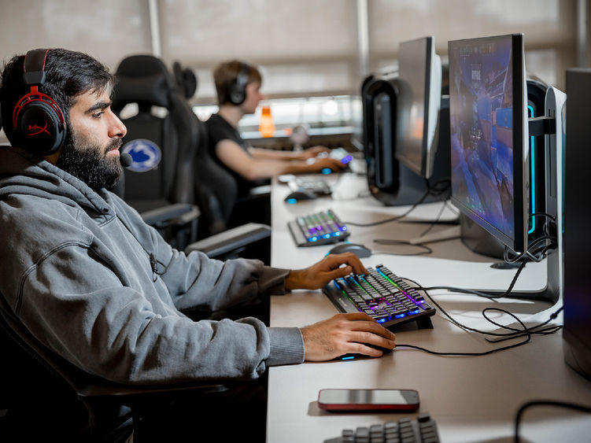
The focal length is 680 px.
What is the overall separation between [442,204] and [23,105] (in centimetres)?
157

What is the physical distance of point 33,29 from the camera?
14.3 feet

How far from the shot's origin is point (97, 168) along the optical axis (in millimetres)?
1291

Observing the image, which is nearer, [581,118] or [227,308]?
[581,118]

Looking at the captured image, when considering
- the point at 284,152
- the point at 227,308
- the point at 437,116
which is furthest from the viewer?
the point at 284,152

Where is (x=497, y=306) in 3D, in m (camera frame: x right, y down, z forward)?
(0.40, 0.17, 1.35)

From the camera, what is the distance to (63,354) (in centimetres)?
107

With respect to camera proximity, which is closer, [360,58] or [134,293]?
[134,293]

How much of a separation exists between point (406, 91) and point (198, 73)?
249cm

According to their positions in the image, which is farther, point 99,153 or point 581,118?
point 99,153

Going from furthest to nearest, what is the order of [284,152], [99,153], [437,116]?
[284,152], [437,116], [99,153]

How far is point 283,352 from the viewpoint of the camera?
112 centimetres

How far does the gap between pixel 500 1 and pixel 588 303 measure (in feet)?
12.1

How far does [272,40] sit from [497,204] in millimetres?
3343

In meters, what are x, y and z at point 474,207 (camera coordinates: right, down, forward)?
(0.40, -0.03, 1.51)

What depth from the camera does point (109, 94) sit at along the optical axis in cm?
134

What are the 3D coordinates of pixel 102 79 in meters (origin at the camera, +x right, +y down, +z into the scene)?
(-0.37, -0.27, 1.29)

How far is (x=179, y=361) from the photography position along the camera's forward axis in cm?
106

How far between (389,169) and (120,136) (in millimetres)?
1258

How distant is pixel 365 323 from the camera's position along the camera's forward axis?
1163 millimetres

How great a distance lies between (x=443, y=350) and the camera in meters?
1.15

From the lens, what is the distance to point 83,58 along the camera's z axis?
127 cm

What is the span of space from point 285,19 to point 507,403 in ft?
12.5
